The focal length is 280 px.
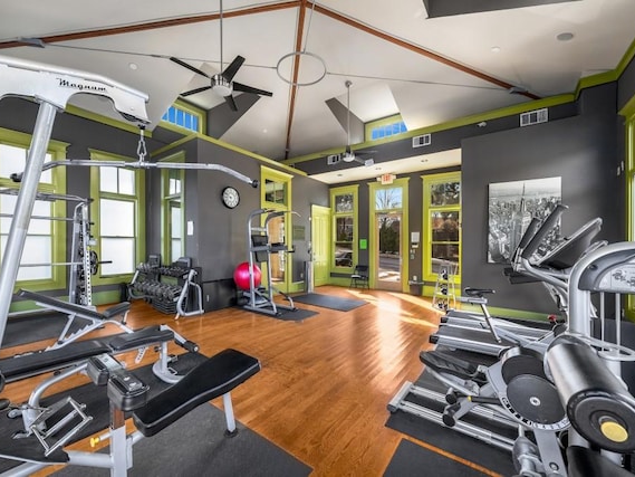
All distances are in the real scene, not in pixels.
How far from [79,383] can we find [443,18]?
5630mm

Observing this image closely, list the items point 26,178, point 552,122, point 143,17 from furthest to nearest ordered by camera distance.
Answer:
1. point 552,122
2. point 143,17
3. point 26,178

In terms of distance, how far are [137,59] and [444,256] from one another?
7.25 metres

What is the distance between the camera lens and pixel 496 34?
3737 millimetres

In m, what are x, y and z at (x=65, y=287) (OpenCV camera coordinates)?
(-4.68, 0.91, 4.90)

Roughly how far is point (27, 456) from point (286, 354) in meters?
2.23

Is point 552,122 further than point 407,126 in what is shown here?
No

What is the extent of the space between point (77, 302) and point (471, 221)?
642 cm

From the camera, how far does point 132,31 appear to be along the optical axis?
3.69 m

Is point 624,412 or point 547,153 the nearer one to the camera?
point 624,412

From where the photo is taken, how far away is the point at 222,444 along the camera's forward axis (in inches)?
68.5

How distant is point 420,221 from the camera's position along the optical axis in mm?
7245

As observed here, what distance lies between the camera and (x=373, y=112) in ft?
23.0

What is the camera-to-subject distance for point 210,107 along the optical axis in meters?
6.90

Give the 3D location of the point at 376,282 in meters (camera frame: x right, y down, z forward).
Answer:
(1.64, 1.22, 7.91)

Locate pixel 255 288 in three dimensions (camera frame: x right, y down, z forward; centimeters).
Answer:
(-121, 96, 526)

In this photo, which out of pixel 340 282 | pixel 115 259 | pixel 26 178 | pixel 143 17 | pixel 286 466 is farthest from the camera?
pixel 340 282

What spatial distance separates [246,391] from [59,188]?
5289 millimetres

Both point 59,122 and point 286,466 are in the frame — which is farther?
point 59,122

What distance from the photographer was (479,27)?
3653mm

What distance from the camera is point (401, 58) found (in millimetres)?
4550

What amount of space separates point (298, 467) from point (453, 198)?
261 inches

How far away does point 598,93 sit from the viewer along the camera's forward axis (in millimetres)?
4318
